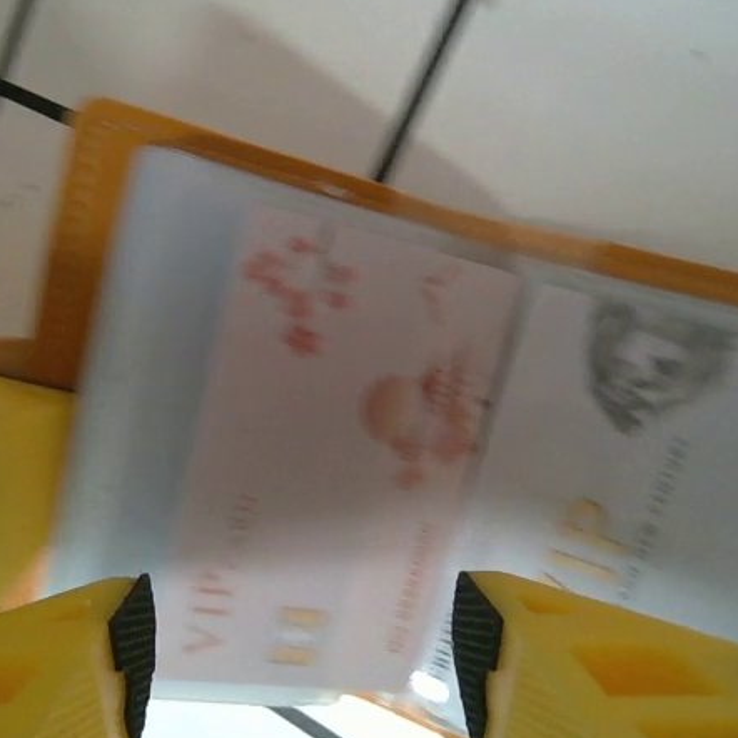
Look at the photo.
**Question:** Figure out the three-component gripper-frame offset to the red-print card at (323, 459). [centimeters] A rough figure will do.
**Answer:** right by 0 centimetres; up by 0 centimetres; forward by 3 centimetres

